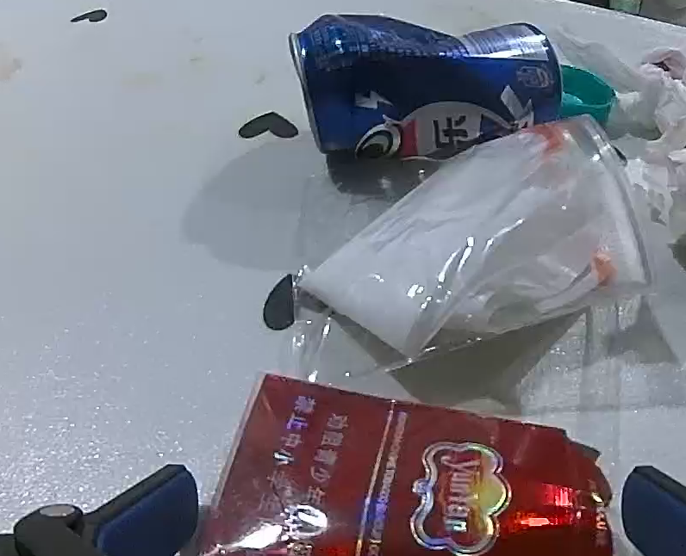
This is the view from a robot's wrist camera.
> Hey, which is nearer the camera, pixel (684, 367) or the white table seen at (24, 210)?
Pixel (684, 367).
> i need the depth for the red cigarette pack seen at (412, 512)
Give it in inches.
4.8 in.
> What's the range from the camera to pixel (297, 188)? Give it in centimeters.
26.0 cm.
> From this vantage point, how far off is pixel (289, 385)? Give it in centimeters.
15.0 cm.
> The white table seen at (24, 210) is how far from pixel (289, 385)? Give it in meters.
0.164 m.
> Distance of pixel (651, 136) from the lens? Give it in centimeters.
30.5 cm.
